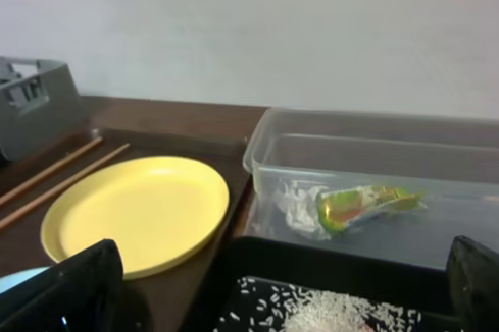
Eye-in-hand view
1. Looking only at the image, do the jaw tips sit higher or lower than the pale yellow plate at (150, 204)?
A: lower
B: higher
A
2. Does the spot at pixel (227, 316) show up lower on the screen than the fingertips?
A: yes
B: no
A
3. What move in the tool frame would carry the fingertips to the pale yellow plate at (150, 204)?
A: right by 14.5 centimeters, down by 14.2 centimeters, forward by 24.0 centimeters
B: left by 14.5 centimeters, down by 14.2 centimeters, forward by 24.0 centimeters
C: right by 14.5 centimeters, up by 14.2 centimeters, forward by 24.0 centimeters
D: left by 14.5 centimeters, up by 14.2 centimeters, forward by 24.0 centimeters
B
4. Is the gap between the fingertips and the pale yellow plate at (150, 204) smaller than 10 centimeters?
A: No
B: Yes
A
